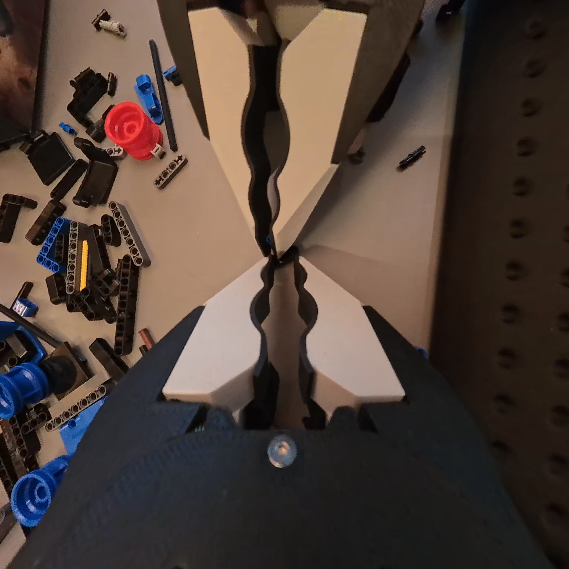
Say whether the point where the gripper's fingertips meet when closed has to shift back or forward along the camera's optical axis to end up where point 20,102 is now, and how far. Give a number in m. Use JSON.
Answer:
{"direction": "forward", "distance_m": 0.035}

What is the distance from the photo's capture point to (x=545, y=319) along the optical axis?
4.52 inches

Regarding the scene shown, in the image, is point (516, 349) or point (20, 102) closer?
point (516, 349)

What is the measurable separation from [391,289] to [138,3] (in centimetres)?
30.4

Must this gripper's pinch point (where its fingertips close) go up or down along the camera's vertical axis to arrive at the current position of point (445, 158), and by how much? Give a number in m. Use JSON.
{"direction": "up", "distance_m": 0.063}

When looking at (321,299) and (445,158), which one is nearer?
(321,299)

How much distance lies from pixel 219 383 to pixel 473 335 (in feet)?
0.418

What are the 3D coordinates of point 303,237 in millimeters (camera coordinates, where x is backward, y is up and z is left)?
(-159, 31, -12)

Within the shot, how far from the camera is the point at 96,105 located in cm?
19.5

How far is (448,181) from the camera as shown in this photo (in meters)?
0.147

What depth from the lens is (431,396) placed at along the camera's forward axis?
63 millimetres

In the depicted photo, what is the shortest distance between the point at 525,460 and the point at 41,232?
0.333m

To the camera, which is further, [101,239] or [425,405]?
[101,239]

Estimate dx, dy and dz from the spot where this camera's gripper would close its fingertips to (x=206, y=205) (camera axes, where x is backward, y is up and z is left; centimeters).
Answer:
(-2.1, 4.2, 5.7)

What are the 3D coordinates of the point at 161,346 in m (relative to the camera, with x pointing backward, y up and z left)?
(-0.077, -0.020, 0.040)

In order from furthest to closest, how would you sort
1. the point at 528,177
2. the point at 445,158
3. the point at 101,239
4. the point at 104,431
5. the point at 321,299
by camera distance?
the point at 101,239, the point at 445,158, the point at 528,177, the point at 321,299, the point at 104,431

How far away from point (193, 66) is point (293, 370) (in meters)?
0.158

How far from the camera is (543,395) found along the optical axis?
0.368ft

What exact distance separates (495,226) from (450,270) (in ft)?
0.095

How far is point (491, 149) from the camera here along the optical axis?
12.8 cm

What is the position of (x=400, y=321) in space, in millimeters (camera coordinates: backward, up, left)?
(-144, -22, -70)

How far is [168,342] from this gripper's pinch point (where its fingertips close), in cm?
8.9

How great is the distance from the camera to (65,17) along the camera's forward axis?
20.8 centimetres

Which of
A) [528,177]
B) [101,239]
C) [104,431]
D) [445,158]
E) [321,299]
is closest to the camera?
[104,431]

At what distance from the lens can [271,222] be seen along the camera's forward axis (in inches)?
4.91

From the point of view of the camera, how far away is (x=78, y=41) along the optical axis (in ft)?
0.668

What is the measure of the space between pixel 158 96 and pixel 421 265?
231 millimetres
